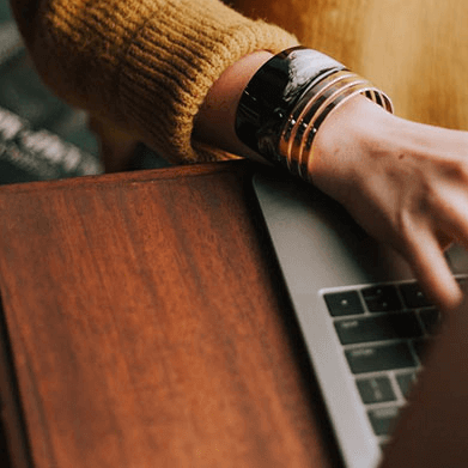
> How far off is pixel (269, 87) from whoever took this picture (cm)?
73.8
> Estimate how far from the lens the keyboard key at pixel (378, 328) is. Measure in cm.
64.7
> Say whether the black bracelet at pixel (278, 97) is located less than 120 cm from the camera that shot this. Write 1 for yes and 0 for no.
1
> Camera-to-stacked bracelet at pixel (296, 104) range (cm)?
72.9
